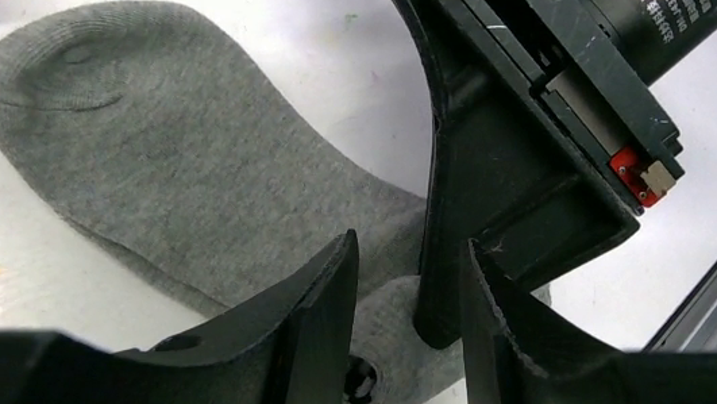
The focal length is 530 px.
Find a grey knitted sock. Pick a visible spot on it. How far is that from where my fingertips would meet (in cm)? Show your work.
Where the fingertips would meet: at (407, 248), depth: about 14.9 cm
Grey knitted sock: at (143, 124), depth: about 17.2 cm
Ahead = object depth - fingertip depth = 17.2 - 14.9 = 2.3 cm
Right of the fingertips: about -8.8 cm
Down from the fingertips: about -3.8 cm
Distance = sqrt(ahead^2 + right^2 + down^2) = sqrt(2.3^2 + (-8.8)^2 + (-3.8)^2) = 9.9 cm
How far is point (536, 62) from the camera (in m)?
0.141
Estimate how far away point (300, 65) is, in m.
0.222
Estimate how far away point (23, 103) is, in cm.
16.0
